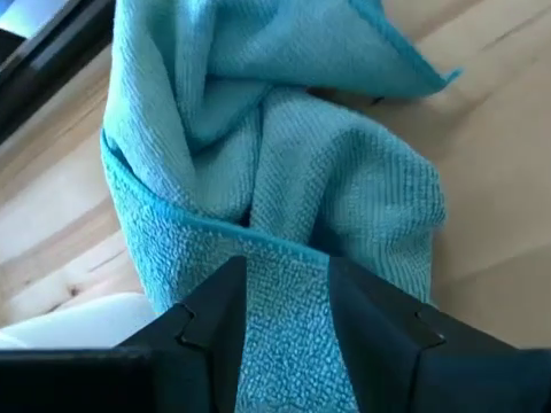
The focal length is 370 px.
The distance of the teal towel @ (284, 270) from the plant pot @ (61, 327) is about 3.6 inches.
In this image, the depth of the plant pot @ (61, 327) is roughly 5.5 inches.
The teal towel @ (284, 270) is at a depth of 4.7 inches.
